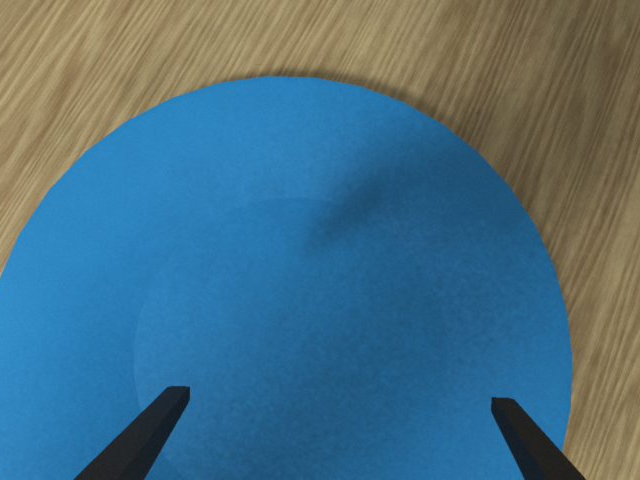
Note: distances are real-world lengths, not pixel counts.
Input: How far do you reckon the spot at (493, 276) is from the spot at (362, 150)? No need to be exact. Answer in a sentence.
Output: Measured point to point, the spot at (493, 276) and the spot at (362, 150) are 3 inches apart.
Input: How far away does the plate @ (277, 297) sit from the point where this was shot? No need to be exact. Tell me briefly.
Output: Measured from the camera, the plate @ (277, 297) is 10 inches away.
Input: closer to camera: the spot at (483, 31) or the spot at (407, 390)? Answer in a sentence.
Output: When the spot at (483, 31) and the spot at (407, 390) are compared by distance to the camera, the closer is the spot at (407, 390).
